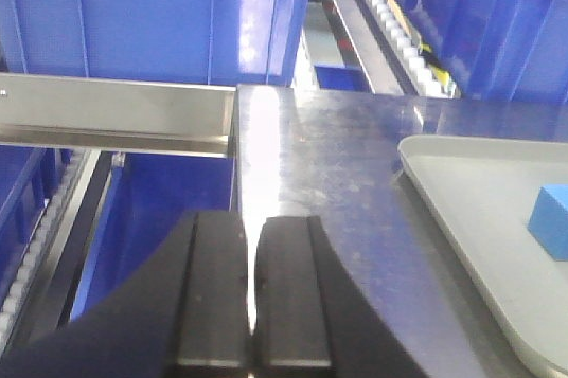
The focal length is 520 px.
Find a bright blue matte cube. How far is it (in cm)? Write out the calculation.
Location: (561, 216)
Edge pixels: (558, 184), (558, 259)
Apparent size = 259 - 184 = 75 px
Physical size ≈ 4.7 cm
Distance = focal length × physical size / apparent size = 520 × 4.7 / 75 = 32.6 cm
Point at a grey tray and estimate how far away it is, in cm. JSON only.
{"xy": [478, 184], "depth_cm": 40.9}
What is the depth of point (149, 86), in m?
0.579
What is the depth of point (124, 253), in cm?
106.3
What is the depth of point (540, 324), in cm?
28.4
